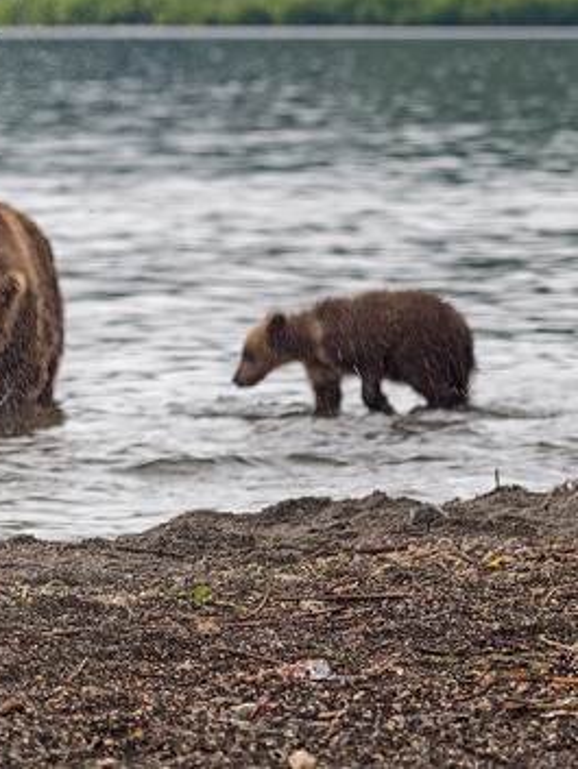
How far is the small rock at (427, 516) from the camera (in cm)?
2192.2
